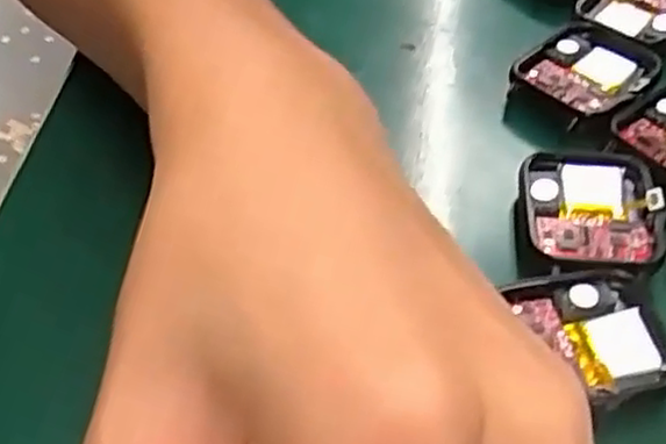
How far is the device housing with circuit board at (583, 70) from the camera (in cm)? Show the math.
Edges: (508, 74), (659, 74)
True size ≈ 4.9 cm
Apparent size = 659 − 508 = 151 px
Focal length ≈ 810 px
Distance from the camera = focal length × true size / apparent size = 810 × 4.9 / 151 = 26.3 cm
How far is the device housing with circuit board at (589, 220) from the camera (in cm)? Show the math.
Edges: (513, 213), (665, 213)
True size ≈ 4.3 cm
Apparent size = 665 − 513 = 152 px
Distance from the camera = focal length × true size / apparent size = 810 × 4.3 / 152 = 22.9 cm
